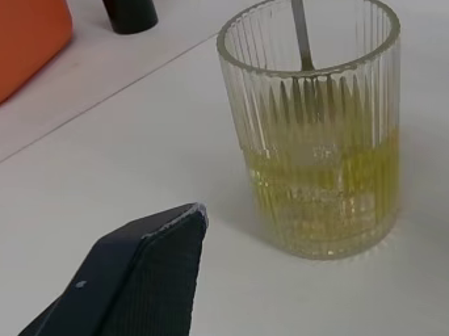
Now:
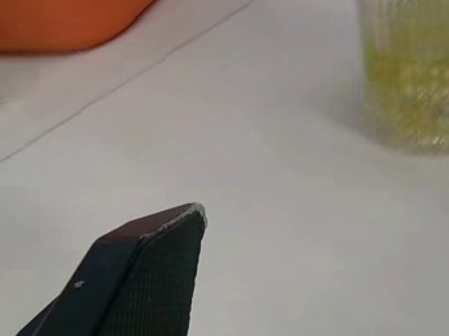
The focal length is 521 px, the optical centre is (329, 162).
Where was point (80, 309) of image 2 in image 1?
on the gripper
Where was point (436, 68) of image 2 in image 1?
[322, 169]
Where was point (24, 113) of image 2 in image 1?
out of view
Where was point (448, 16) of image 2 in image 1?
[329, 118]
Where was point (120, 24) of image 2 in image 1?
out of view
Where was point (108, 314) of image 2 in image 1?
on the gripper
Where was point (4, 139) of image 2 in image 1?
out of view
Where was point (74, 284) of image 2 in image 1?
on the gripper
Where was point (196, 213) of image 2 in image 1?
on the gripper
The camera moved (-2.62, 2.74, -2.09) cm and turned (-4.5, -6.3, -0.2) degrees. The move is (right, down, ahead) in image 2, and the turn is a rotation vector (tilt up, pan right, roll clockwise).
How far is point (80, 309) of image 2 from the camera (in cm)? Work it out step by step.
Same point in image 1: it moves with the camera, so can't triangulate
Estimated depth ≈ 6.3 cm
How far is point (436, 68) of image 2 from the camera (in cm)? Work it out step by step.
Same point in image 1: (322, 169)
Lens distortion: small
Without the rotation = (322, 169) rotated by (4.5, 6.3, 0.2) degrees = (380, 128)
Disparity in y = 128 − 68 = 60 px
Pixels from centre = 128 − 162 = -34 px
Depth = (focal length × move down − pixels from centre × move ahead) ÷ disparity = (521 × 2.74 − (-34) × (-2.09)) ÷ 60 = (1427.54 − 71.06) ÷ 60 = 1356.48 ÷ 60 = 22.6 cm
